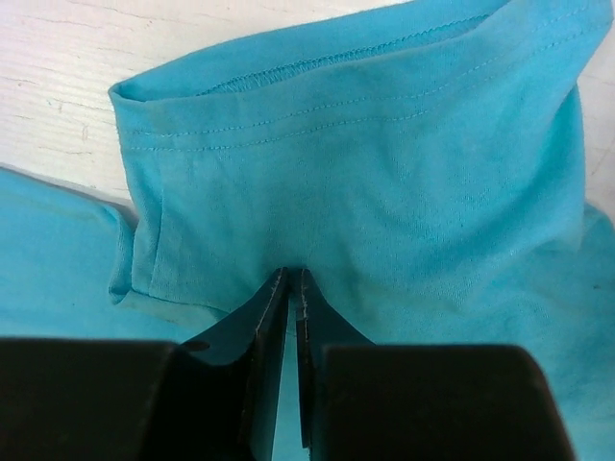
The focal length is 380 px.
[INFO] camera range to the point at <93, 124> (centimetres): 14
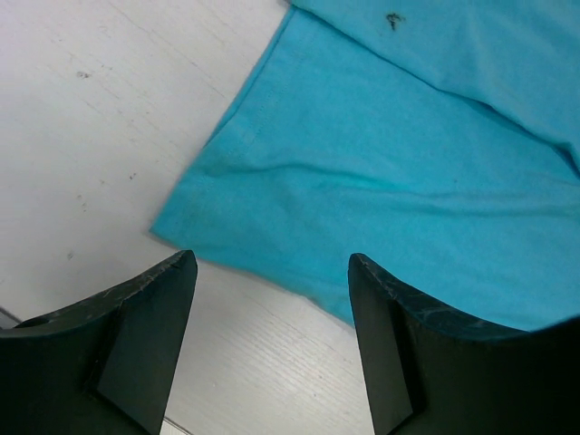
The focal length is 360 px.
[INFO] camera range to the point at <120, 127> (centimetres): 21
